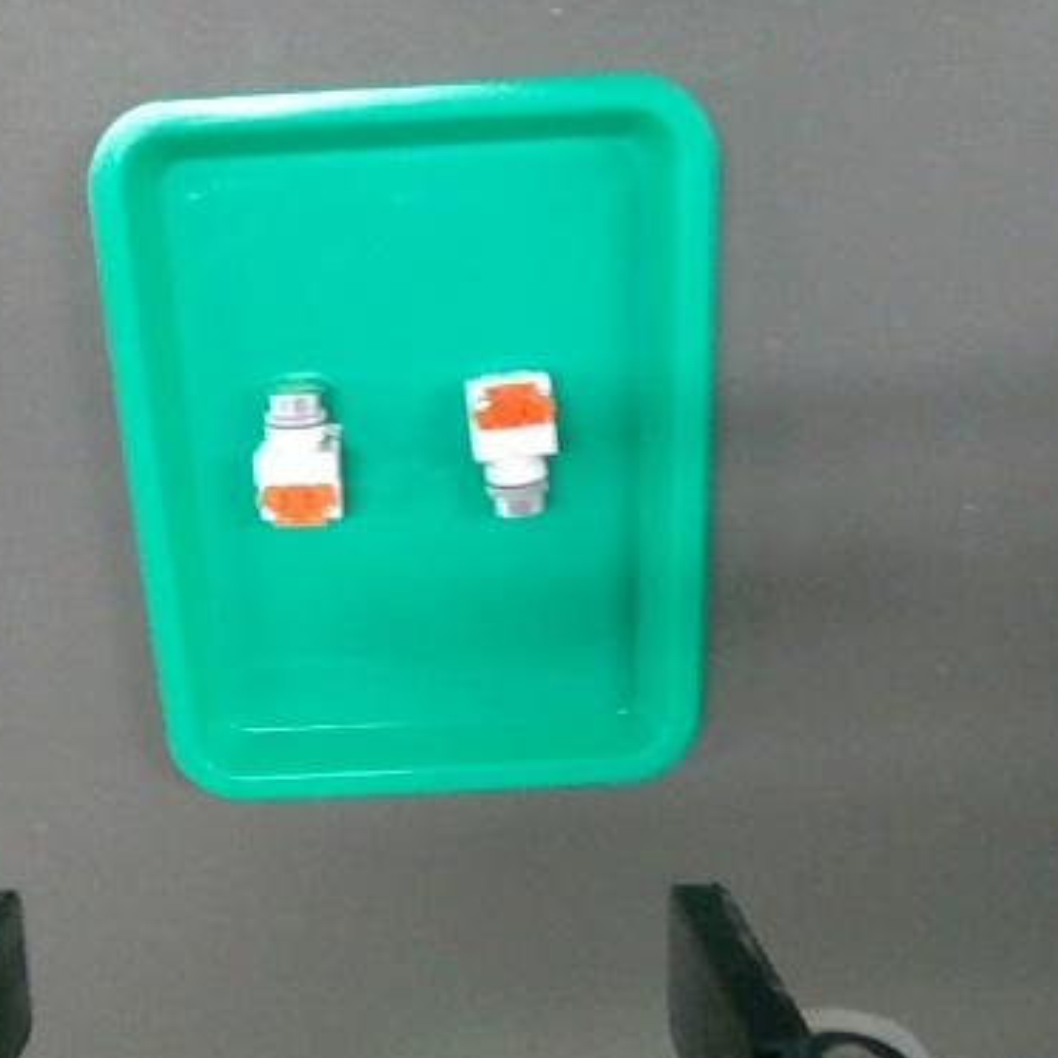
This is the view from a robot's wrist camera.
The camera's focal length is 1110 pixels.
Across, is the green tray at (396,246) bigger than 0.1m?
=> yes
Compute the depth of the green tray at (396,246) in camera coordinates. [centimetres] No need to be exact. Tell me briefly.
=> The camera is separated from the green tray at (396,246) by 50cm.
